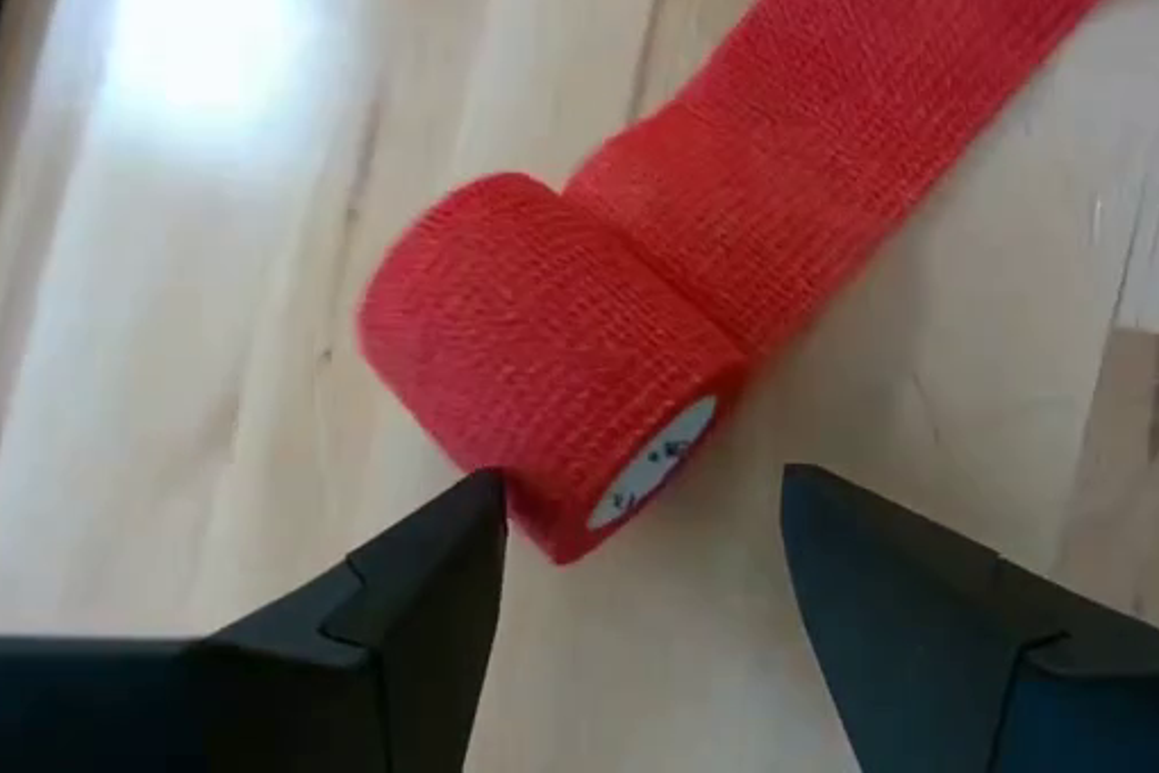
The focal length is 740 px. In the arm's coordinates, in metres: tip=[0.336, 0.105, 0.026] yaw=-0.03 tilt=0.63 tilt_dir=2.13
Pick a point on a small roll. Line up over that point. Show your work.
Small roll: at (548, 360)
Spot straight below the gripper: (651, 497)
Error right in the image ≈ -0.012 m
Error up in the image ≈ 0.021 m
Image right, in the arm's axes = (cos(yaw), sin(yaw)) = (cos(-0.03), sin(-0.03)) = (1.000, -0.030)
Image up, in the arm's axes = (-sin(yaw), cos(yaw)) = (0.030, 1.000)
Move = error right * image right + error up * image up = -0.012 * (1.000, -0.030) + 0.021 * (0.030, 1.000) = (-0.011, 0.021) m
Target = tip + move = (0.336, 0.105) + (-0.011, 0.021) = (0.325, 0.126) m
Distance to move = sqrt((-0.011)^2 + 0.021^2) = 0.024 m
Already lined up (within 0.02 m)? 0.024 >= 0.02, so no
